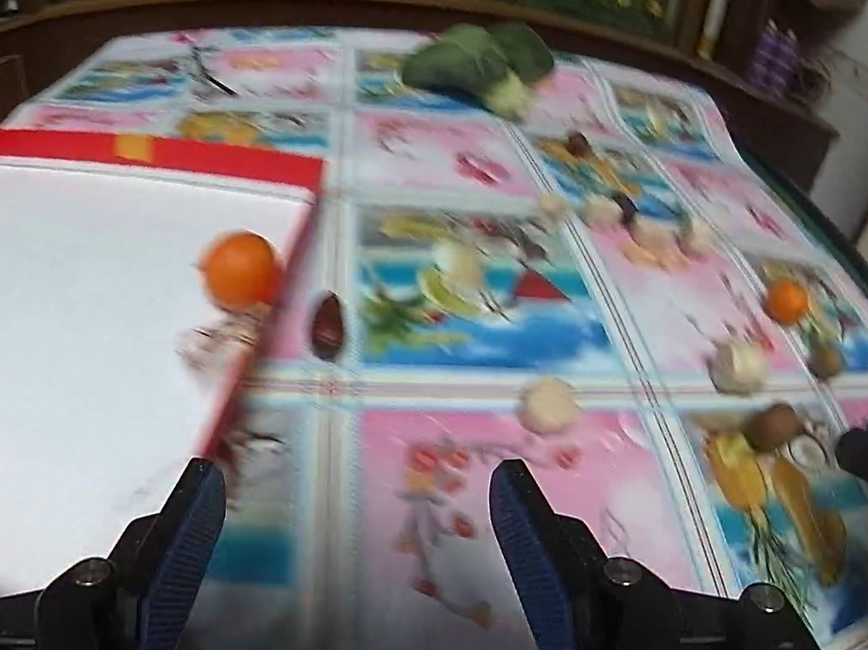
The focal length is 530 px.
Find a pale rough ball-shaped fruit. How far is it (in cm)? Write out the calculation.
Location: (550, 410)
Edges: (537, 378), (555, 434)
Size in pixels = √((555 - 537)² + (434 - 378)²) = 59 px
True size ≈ 2.2 cm
Depth = focal length × true size / size in pixels = 530 × 2.2 / 59 = 19.8 cm
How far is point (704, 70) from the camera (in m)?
1.05
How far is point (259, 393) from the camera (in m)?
0.19
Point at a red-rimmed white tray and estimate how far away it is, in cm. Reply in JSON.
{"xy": [29, 287], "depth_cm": 21.1}
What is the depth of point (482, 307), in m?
0.24
